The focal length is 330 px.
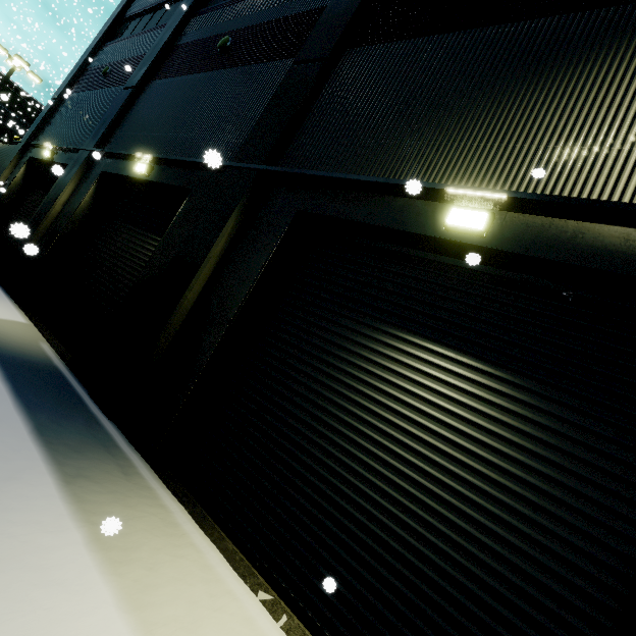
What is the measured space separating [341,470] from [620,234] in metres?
3.72

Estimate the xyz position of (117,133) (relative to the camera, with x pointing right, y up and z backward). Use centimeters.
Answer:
(-631, 583, -1037)

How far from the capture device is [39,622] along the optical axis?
83.4 inches

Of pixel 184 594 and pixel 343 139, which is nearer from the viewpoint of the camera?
pixel 184 594

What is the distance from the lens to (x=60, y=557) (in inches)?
103

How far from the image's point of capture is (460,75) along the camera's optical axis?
4.74 metres

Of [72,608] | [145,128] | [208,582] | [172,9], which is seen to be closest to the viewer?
[72,608]

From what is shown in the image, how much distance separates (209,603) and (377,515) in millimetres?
1760

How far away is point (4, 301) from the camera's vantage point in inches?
330

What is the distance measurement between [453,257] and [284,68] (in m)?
5.96

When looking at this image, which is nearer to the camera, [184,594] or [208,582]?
[184,594]

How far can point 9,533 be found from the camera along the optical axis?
257 cm

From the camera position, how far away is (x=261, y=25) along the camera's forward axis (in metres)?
8.42

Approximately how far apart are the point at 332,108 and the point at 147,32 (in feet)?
41.2

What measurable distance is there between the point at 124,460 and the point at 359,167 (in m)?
5.30

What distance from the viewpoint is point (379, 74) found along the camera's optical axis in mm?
5570

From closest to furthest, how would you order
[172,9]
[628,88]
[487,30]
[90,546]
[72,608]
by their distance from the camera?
[72,608]
[90,546]
[628,88]
[487,30]
[172,9]

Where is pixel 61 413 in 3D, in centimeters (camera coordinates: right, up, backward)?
(-366, -137, -467)

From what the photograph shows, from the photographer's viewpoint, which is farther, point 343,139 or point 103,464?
point 343,139

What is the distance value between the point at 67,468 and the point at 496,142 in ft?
20.8

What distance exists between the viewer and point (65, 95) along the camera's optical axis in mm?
10434

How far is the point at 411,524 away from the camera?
3.30m

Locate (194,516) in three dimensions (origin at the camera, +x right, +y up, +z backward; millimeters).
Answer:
(-1593, -2565, -4199)
